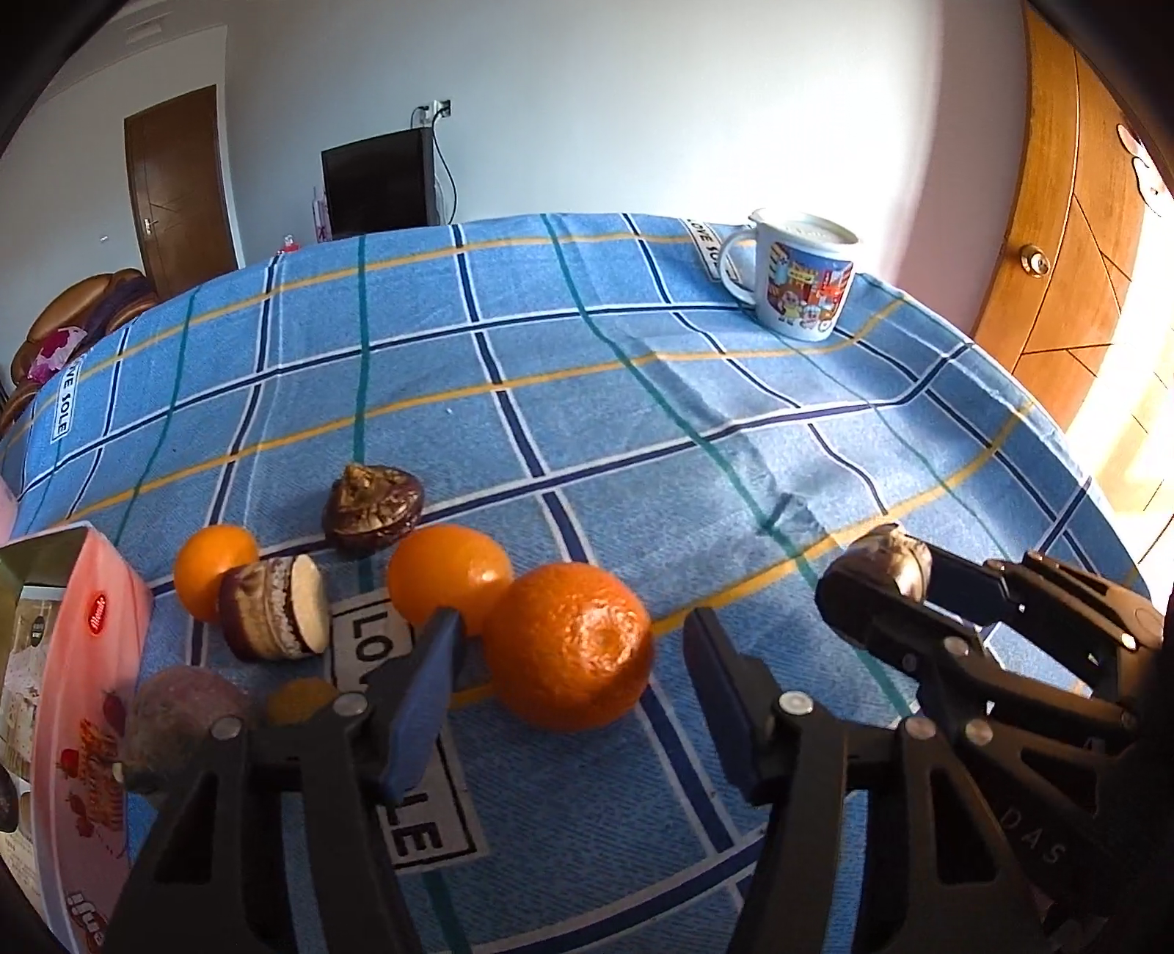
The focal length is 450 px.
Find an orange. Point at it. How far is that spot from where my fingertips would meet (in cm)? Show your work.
Where the fingertips would meet: pixel (573, 619), depth ~ 13.1 cm
Orange: pixel (569, 634), depth ~ 10.1 cm
Forward = object depth - fingertip depth = 10.1 - 13.1 = -3.0 cm
Right of the fingertips ~ -0.1 cm
Down from the fingertips ~ -0.4 cm
Total distance = sqrt(forward**2 + right**2 + down**2) = sqrt((-3.0)**2 + (-0.1)**2 + (-0.4)**2) = 3.0 cm
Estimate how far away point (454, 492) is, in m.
0.185
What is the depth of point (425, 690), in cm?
8.3
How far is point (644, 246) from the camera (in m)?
0.342
